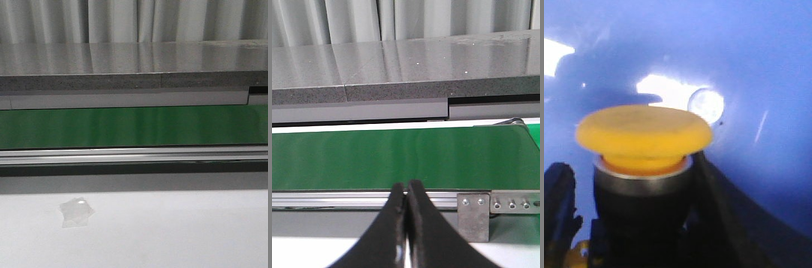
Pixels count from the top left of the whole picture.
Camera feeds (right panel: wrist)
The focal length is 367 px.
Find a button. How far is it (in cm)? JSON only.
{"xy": [644, 136], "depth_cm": 10.3}
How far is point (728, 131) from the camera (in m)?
0.162
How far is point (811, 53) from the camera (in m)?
0.159
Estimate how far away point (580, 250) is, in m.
0.116
